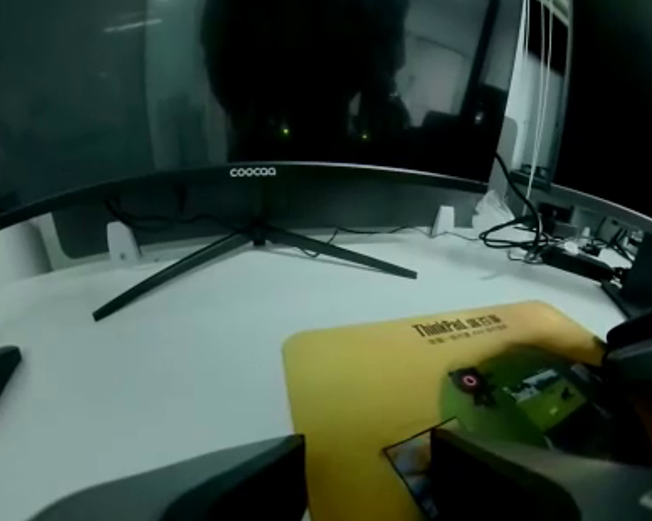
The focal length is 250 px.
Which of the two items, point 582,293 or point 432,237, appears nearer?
point 582,293

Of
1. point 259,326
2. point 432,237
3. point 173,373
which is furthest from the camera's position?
point 432,237

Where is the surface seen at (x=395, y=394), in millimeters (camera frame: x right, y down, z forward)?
(38, 73, 123)

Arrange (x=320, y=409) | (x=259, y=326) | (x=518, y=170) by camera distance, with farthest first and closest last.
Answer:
1. (x=518, y=170)
2. (x=259, y=326)
3. (x=320, y=409)

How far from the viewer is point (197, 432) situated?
0.10 meters

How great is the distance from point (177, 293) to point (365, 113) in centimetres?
25.7

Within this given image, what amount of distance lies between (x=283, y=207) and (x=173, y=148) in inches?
6.76

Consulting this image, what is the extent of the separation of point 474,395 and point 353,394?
0.237ft

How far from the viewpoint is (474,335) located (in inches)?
6.76

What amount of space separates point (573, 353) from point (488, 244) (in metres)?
0.32

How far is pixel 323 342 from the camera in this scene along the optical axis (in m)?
0.17

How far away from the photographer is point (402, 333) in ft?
0.58

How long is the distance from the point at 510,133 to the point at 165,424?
673mm

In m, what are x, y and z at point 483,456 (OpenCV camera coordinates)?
(0.043, 0.053, 0.048)

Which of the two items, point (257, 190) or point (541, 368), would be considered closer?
point (541, 368)

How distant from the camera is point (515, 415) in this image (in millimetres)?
99

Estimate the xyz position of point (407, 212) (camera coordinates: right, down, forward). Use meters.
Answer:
(0.139, -0.086, 0.431)

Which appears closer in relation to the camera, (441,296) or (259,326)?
(259,326)

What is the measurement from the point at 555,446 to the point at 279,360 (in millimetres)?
169

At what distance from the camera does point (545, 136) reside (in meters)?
0.98

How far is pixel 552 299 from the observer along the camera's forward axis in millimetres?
234

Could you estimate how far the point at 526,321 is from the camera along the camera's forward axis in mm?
188

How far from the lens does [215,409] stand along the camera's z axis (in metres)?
0.12
